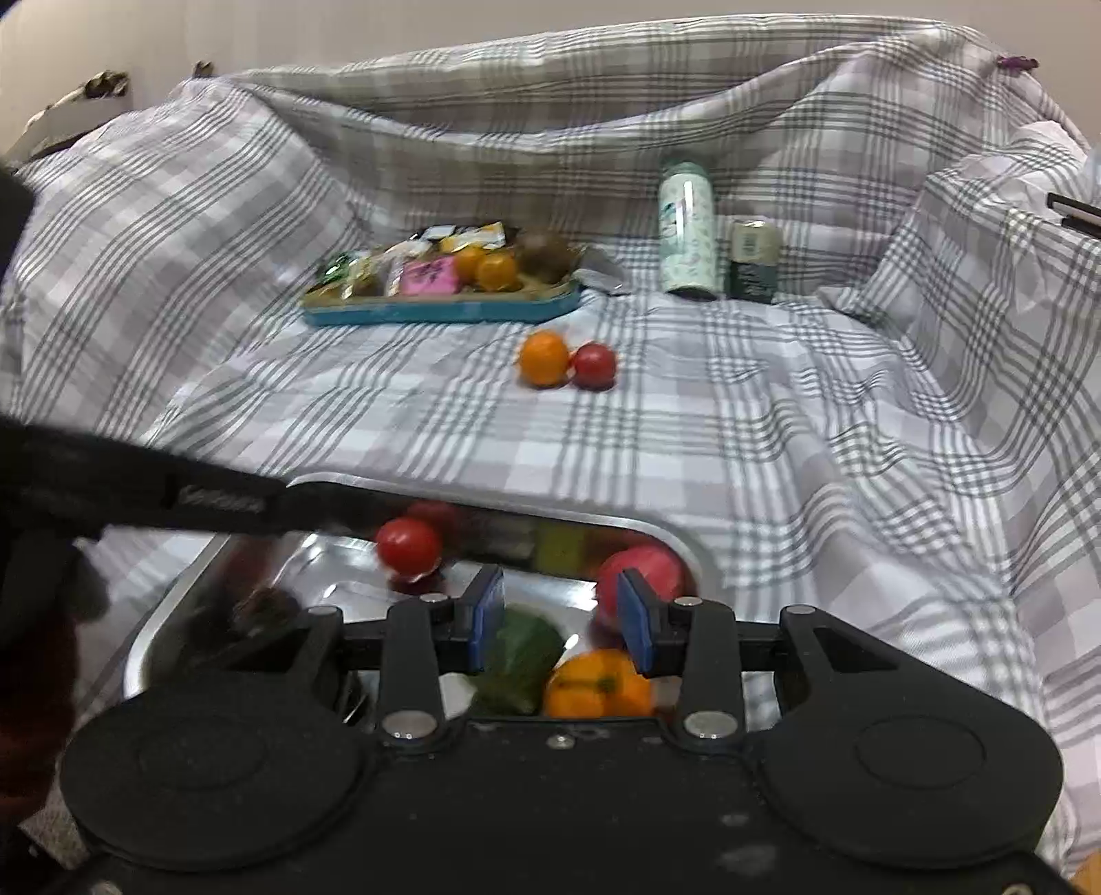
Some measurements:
The red tomato — how wide is it in reality?
Roughly 3.5 cm.
Can you measure the red tomato at x=409, y=544 to the pinkish-red round fruit at x=656, y=561?
Straight line: 12.2 cm.
What's the depth to the pinkish-red round fruit?
Roughly 22.9 cm.
What depth does the camera see the red tomato at?
24.8 cm or so.
